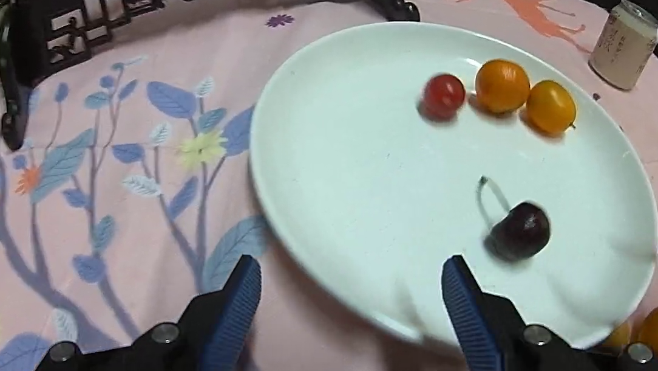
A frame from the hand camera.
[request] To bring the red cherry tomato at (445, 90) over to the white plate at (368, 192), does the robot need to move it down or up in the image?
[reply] down
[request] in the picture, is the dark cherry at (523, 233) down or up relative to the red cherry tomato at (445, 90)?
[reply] down
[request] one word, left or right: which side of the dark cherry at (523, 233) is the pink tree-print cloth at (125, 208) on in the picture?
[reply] left
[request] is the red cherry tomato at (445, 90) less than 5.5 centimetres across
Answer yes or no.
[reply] yes
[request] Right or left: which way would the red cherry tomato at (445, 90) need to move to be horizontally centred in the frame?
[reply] left
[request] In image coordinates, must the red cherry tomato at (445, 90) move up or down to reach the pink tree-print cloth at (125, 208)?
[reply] down
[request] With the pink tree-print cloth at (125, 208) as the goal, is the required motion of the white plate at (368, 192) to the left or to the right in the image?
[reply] left
